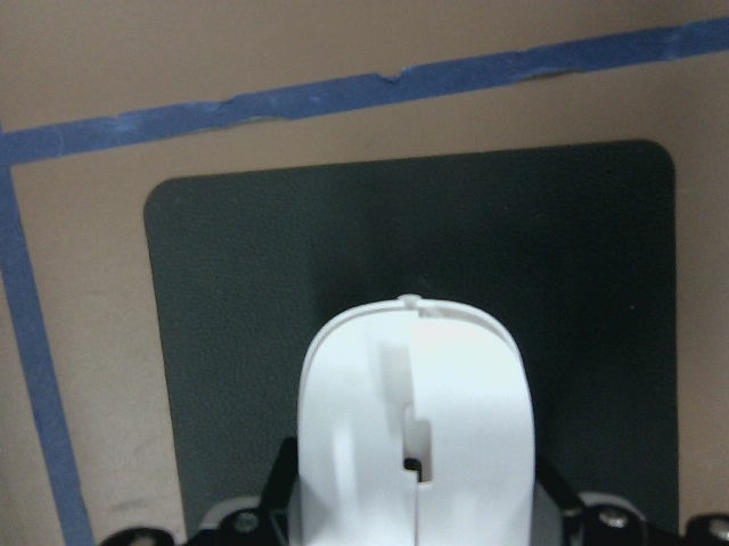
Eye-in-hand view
The depth of the surface at (695, 316) is 170 mm.
The camera is separated from the surface at (673, 230) by 167 mm.
The vector from the surface at (303, 140) to the surface at (546, 416) has a length of 118 mm.
The range from the camera to the surface at (341, 147) is 163 mm.
Relative to the camera, the surface at (600, 387) sits at a depth of 172 mm.
